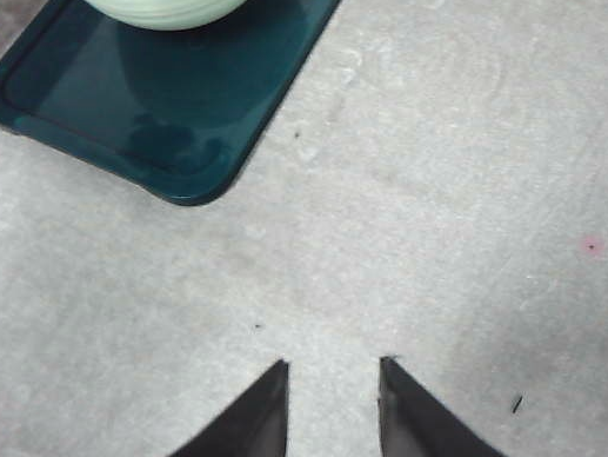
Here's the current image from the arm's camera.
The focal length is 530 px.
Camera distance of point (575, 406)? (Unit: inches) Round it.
Looks like 9 inches.
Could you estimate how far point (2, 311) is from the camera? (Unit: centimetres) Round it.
The camera is 27 centimetres from point (2, 311).
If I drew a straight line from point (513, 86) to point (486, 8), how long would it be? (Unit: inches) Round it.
Estimated: 2 inches.
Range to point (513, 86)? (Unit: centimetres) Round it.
About 29 centimetres from the camera.
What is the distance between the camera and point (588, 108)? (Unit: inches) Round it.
11 inches.
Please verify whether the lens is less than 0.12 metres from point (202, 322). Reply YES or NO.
NO.
